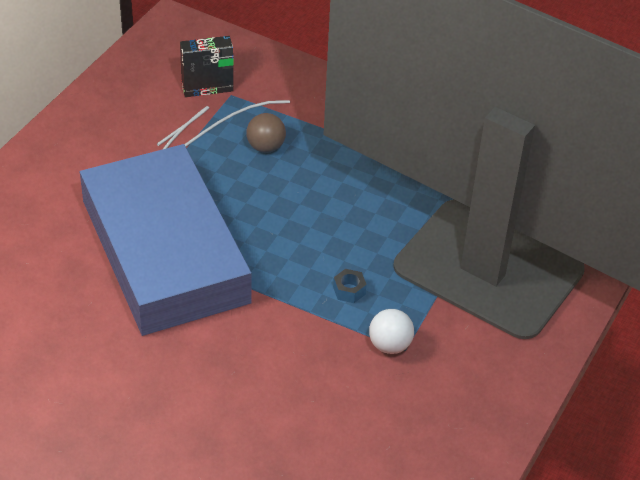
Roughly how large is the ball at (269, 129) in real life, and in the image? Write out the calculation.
Physical span ≈ 5.6 cm
Endpoints: (252, 146), (280, 119)
Span in pixels = sqrt((280 - 252)^2 + (146 - 119)^2) = 39 px
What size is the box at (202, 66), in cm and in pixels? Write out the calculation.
Physical span ≈ 7.5 cm
Endpoints: (181, 69), (232, 63)
Span in pixels = sqrt((232 - 181)^2 + (69 - 63)^2) = 51 px
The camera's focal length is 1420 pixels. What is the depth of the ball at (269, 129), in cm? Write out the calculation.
Distance from the camera = focal length * physical span / span in pixels = 1420 * 5.6 / 39 = 203.9 cm
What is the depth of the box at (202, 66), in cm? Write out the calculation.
Distance from the camera = focal length * physical span / span in pixels = 1420 * 7.5 / 51 = 208.8 cm
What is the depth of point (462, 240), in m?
1.931
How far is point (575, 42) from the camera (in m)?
1.583
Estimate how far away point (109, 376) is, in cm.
176.5
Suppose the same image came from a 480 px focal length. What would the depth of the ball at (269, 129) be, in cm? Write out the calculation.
Distance from the camera = focal length * physical span / span in pixels = 480 * 5.6 / 39 = 68.9 cm
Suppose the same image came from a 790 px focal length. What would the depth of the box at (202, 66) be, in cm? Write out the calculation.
Distance from the camera = focal length * physical span / span in pixels = 790 * 7.5 / 51 = 116.2 cm
